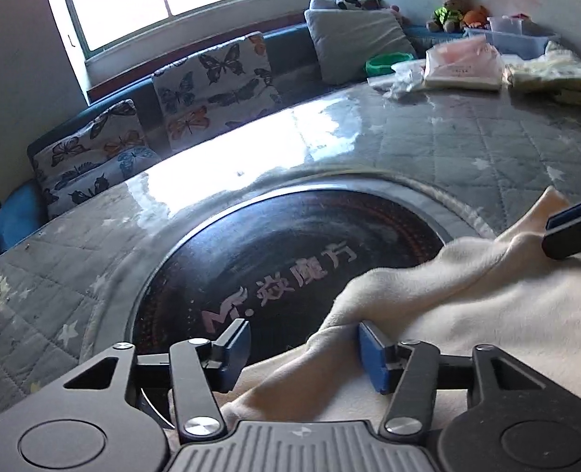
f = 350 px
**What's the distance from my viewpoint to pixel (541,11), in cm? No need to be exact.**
Close to 104 centimetres.

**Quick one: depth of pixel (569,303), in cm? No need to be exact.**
13 centimetres from the camera.

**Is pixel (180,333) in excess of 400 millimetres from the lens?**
Nope.

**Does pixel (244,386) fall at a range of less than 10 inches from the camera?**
Yep.

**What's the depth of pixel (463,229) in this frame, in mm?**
Looks like 220 millimetres.

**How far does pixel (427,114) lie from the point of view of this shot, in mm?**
388 millimetres from the camera.

